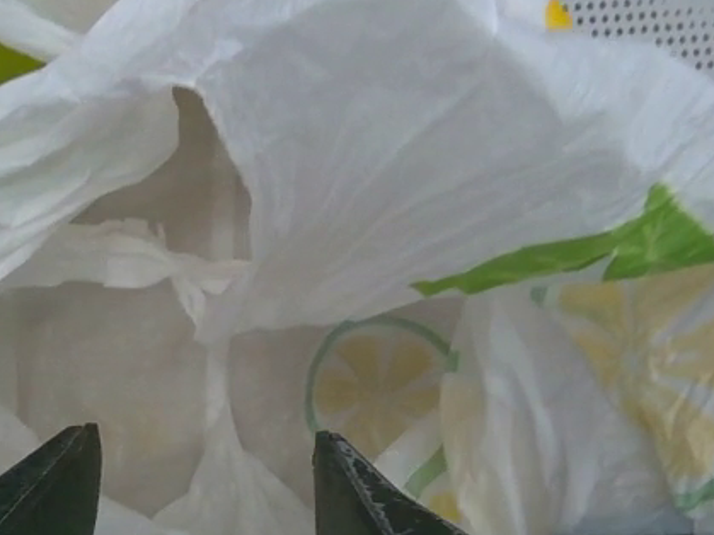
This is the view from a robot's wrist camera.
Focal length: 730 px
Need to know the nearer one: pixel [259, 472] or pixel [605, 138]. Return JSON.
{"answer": "pixel [605, 138]"}
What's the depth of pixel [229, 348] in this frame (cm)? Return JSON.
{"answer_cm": 27.0}
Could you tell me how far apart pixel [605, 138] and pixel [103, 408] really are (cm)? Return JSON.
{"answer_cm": 19.9}
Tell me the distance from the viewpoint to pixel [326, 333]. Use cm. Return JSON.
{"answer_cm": 28.4}
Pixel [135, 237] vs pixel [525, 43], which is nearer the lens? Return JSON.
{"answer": "pixel [525, 43]"}
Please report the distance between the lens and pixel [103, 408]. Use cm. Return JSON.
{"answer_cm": 25.4}
